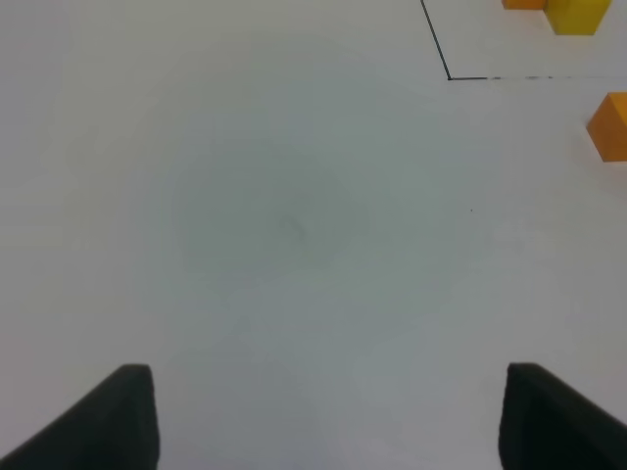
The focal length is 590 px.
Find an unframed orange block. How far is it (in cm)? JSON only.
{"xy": [609, 126], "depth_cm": 46.7}
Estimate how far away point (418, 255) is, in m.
0.406
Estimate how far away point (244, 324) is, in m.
0.365
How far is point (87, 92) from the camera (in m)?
0.467
